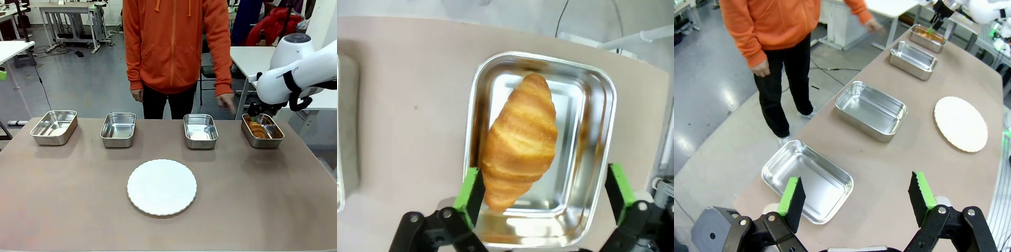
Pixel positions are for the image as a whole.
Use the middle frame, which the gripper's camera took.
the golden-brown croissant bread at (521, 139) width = 6.4 cm
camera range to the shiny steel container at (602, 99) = 21.0 cm
